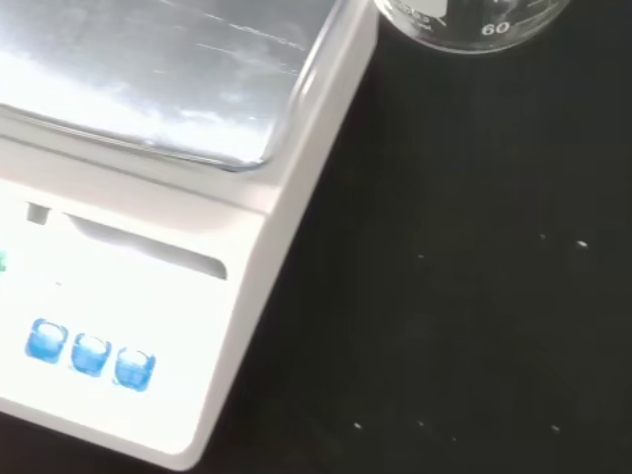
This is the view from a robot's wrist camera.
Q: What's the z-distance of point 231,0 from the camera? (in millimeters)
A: The camera is 337 millimeters from point 231,0.
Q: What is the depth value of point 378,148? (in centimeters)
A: It's about 39.1 centimeters away.
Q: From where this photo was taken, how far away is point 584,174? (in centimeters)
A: Looks like 38.7 centimeters.
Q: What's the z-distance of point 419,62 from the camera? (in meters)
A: Point 419,62 sits about 0.422 meters away.
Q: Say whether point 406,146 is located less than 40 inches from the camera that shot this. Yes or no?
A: yes
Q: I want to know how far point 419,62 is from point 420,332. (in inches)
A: Around 6.1 inches, point to point.
